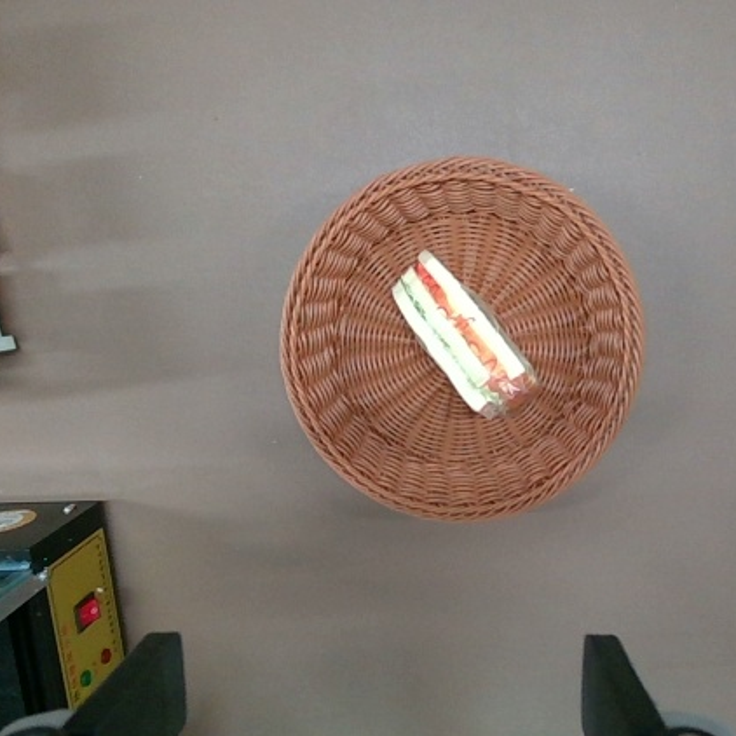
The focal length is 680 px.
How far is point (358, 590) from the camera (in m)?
0.655
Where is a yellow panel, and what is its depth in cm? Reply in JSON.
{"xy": [88, 611], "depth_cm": 59.8}
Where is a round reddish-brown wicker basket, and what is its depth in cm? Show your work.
Pixel: (356, 410)
Edges: (281, 338), (642, 338)
Apparent size = 642 − 281 = 361 px
True size ≈ 29.1 cm
Depth = focal length × true size ÷ apparent size = 680 × 29.1 ÷ 361 = 54.8 cm
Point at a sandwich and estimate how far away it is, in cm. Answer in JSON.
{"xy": [466, 333], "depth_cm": 50.0}
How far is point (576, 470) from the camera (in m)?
0.571
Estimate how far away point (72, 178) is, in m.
0.577
